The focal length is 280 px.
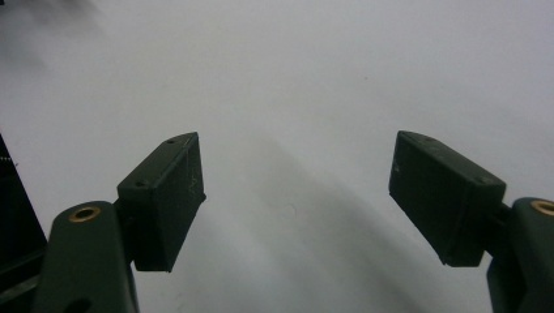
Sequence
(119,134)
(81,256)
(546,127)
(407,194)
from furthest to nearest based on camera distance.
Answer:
(119,134) → (546,127) → (407,194) → (81,256)

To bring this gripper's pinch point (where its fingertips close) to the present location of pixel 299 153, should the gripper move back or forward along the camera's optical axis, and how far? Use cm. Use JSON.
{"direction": "forward", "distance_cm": 3.4}

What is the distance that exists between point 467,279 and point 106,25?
30.4 centimetres

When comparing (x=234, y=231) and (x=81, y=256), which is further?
(x=234, y=231)

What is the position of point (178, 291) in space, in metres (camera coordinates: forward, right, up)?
(0.123, -0.043, -0.059)

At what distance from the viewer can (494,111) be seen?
0.453 feet

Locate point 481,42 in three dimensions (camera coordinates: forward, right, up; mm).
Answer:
(161, 117, 66)

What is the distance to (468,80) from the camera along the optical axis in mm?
150

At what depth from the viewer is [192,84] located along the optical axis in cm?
18.6

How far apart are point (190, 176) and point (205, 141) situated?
7.2cm

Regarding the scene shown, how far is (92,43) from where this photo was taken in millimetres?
233

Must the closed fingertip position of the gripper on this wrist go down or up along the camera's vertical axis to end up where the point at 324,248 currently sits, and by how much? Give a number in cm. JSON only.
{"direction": "down", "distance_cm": 3.1}

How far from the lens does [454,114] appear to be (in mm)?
141

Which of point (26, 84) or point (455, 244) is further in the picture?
point (26, 84)

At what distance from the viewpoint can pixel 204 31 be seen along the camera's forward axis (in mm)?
212

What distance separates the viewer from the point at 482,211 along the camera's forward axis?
0.232 ft

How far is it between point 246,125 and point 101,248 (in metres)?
0.111

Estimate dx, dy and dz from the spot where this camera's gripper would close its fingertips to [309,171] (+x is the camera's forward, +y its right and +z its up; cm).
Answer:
(2.8, 0.7, 0.1)

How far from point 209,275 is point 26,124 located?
0.181 m

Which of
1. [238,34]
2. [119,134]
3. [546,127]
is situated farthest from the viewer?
[238,34]

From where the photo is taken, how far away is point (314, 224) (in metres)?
0.127

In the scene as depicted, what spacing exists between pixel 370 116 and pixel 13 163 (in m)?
0.224

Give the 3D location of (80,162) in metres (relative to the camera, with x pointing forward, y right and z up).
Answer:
(0.171, -0.119, -0.003)

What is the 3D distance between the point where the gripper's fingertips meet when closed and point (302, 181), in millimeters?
26

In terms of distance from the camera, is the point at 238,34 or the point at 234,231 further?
the point at 238,34

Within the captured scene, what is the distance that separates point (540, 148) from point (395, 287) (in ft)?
0.299

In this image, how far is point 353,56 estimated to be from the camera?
173mm
